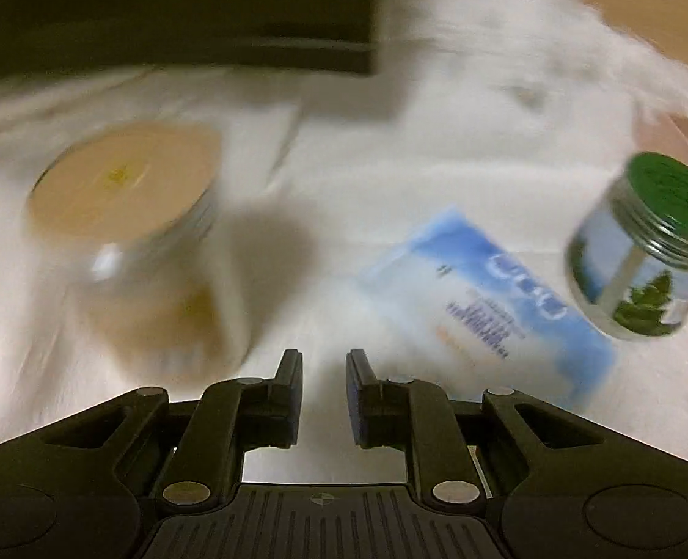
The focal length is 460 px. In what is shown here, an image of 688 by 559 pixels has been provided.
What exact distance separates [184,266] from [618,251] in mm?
193

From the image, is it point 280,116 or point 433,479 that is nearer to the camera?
point 433,479

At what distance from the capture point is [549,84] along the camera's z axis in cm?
27.7

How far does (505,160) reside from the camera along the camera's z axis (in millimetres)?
308

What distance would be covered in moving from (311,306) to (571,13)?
0.277 meters

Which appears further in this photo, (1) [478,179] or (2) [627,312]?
(1) [478,179]

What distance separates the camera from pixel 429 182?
0.292 metres

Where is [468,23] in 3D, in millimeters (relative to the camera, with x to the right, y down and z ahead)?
(88, -174, 270)

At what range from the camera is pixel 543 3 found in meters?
0.258

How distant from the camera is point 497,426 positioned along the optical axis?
85 millimetres

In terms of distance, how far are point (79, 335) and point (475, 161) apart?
0.274 metres

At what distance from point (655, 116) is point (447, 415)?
0.317m

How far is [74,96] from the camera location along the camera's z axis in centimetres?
28.5

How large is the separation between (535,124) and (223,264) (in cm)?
24.2

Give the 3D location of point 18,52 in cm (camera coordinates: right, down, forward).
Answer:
(-24.0, -16.7, 24.4)

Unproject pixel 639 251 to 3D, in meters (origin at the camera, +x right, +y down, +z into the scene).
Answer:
(0.140, -0.011, 0.183)

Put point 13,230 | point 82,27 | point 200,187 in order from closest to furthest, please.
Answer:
point 200,187, point 13,230, point 82,27

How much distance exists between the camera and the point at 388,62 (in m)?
0.285

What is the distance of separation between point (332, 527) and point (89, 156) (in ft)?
0.453

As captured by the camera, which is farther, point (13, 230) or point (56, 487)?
point (13, 230)

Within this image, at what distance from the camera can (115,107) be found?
0.290 metres

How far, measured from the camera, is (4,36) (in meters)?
0.235

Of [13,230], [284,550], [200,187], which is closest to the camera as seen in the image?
[284,550]
